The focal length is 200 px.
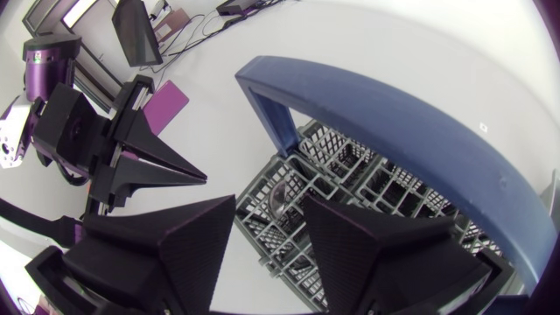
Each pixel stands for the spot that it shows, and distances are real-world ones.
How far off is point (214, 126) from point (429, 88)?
0.422 m

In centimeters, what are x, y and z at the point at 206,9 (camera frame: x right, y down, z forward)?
(-51.0, -108.5, 122.5)

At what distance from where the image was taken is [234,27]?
2.178ft

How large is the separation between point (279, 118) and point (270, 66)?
0.145 ft

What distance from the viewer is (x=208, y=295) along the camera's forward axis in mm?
75

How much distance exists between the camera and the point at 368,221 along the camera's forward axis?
0.063 meters

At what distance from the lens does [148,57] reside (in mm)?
636

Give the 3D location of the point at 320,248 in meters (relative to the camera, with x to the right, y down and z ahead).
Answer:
(0.026, 0.055, 0.096)

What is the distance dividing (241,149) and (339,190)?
233mm

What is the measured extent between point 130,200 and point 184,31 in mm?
1049

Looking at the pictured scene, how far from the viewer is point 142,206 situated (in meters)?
0.361

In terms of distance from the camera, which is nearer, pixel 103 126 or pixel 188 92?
pixel 103 126

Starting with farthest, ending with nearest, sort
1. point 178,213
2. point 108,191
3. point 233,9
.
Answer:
point 233,9
point 108,191
point 178,213

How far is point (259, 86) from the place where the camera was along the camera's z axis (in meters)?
0.074

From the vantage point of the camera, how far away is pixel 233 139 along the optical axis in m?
0.357

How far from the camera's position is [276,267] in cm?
11.7

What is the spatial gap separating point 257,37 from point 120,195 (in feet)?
1.869

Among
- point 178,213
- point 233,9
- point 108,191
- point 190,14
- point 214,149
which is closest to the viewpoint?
point 178,213

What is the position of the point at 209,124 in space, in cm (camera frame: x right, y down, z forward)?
(-13.1, -4.8, 40.4)

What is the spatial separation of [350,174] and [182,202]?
0.993 ft

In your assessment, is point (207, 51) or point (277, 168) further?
point (207, 51)

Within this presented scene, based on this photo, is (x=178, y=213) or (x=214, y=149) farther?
(x=214, y=149)

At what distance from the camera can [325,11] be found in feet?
1.660
